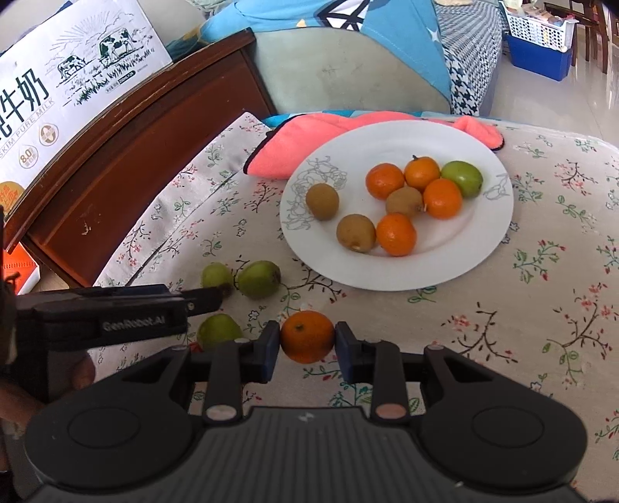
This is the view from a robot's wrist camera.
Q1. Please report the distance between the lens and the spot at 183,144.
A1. 0.375m.

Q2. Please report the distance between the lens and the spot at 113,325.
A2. 0.114m.

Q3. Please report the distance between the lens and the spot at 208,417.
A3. 0.055m.

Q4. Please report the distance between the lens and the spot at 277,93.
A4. 0.464m.

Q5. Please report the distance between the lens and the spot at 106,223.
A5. 0.315m.

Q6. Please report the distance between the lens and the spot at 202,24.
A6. 0.407m.

